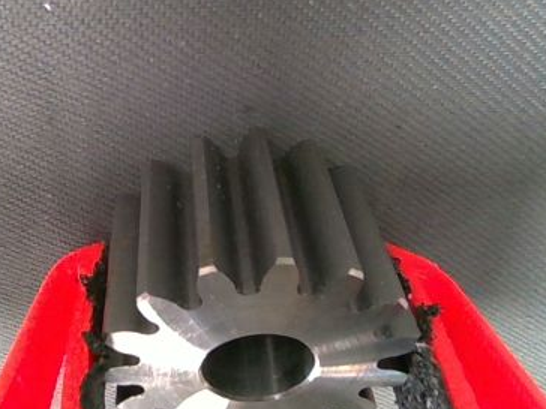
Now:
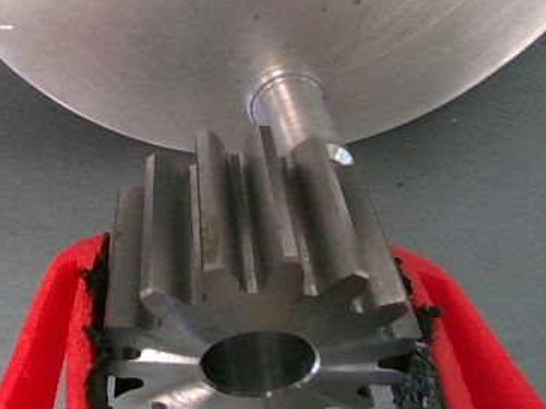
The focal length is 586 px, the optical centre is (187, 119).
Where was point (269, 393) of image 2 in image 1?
moved
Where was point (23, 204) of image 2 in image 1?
[471, 220]
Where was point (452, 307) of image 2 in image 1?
on the gripper
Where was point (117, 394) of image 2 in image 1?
on the gripper
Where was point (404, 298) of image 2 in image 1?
on the gripper
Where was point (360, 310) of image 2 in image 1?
on the gripper
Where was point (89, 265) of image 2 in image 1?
on the gripper
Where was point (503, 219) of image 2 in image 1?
out of view
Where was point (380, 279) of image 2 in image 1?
on the gripper
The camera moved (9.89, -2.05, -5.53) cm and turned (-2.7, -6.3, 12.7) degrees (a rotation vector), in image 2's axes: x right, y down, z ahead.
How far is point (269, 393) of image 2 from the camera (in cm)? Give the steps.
Match in image 1: it moved, so can't triangulate
Depth by eye ≈ 8.3 cm
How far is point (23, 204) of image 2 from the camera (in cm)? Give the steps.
Match in image 1: (471, 220)
Lens distortion: small
With the camera's turn undone = (471, 220) rotated by (2.7, 6.3, -12.7) degrees = (567, 122)
Shift in x = 567 - 23 = 544 px
Pixels from centre = 567 - 187 = 380 px
Depth = (focal length · move right - pixels from centre · move ahead) / shift = (586 · 9.89 - 380 · (-5.53)) / 544 = (5795.54 - (-2101.4)) / 544 = 7896.94 / 544 = 14.5 cm
